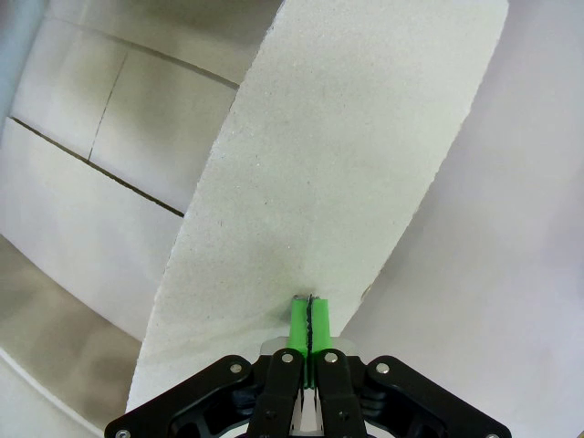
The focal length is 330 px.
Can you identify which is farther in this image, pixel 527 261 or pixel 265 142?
pixel 527 261

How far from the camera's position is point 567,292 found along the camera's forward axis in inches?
7.90

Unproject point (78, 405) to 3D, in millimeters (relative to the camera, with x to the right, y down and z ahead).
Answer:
(-146, 121, 168)

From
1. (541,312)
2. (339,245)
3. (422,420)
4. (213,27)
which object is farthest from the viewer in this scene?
(541,312)

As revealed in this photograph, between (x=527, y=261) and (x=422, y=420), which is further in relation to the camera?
(x=527, y=261)

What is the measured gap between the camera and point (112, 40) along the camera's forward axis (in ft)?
0.632

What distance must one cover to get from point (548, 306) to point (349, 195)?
0.697ft

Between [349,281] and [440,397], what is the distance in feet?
0.228

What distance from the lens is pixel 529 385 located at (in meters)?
0.224

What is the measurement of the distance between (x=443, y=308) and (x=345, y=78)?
175 millimetres

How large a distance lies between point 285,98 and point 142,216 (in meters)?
0.154

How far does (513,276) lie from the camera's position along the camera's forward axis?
204 millimetres

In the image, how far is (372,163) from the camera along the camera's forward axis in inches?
4.98

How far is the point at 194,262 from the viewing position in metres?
0.136

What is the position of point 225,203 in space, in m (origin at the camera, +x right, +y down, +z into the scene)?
(-0.027, -0.010, 0.129)

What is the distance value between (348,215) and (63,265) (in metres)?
0.254

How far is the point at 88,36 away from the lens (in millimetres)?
193

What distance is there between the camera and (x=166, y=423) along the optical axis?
7.3 cm

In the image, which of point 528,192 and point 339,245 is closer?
point 339,245

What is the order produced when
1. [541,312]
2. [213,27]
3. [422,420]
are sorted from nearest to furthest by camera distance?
1. [422,420]
2. [213,27]
3. [541,312]

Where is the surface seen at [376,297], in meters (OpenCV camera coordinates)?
(0.056, 0.048, 0.218)

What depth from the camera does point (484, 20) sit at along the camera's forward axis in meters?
0.108
